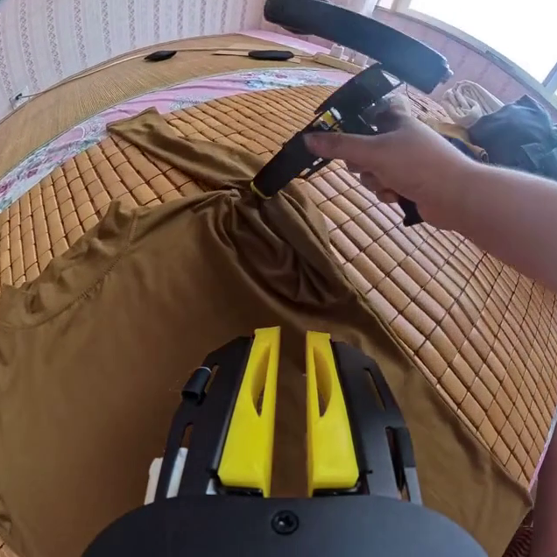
- Does the camera see point 305,193 at a greater distance than point 91,433?
(A) Yes
(B) No
- (A) Yes
- Does the camera see point 114,414 at a greater distance than point 161,289?
(A) Yes
(B) No
- (B) No
- Does the camera see point 434,437 at a greater distance than point 116,223?
(A) Yes
(B) No
- (B) No
- how far is it point 305,193 to point 91,433
(A) 31.6 cm
(B) 20.8 cm
- (A) 31.6 cm
